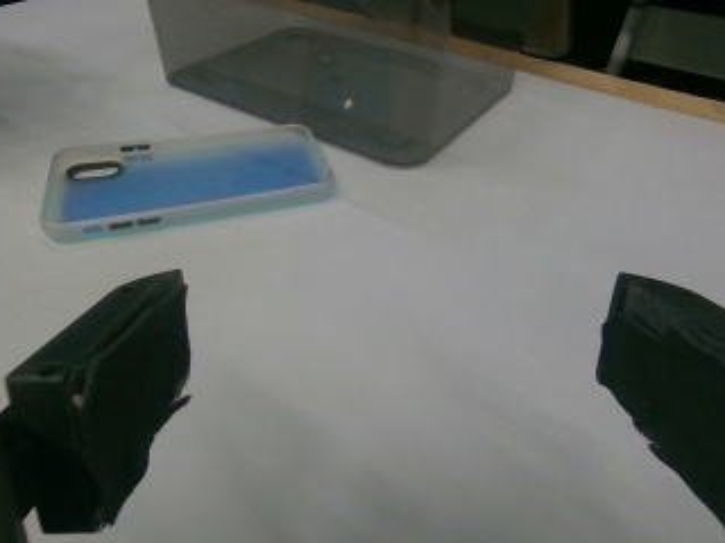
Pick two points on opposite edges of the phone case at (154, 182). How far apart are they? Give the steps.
Real size ≈ 15.4 cm
Endpoints: (44, 199), (324, 156)
Apparent size = √((324 - 44)² + (199 - 156)²) = 283 px
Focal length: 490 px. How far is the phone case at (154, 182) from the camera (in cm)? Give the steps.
Depth = focal length × real size / apparent size = 490 × 15.4 / 283 = 26.7 cm
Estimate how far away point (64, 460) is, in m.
0.06
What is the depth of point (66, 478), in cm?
6.3
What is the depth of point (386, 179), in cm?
27.9
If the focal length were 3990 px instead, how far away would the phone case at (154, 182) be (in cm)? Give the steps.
Depth = focal length × real size / apparent size = 3990 × 15.4 / 283 = 217.1 cm
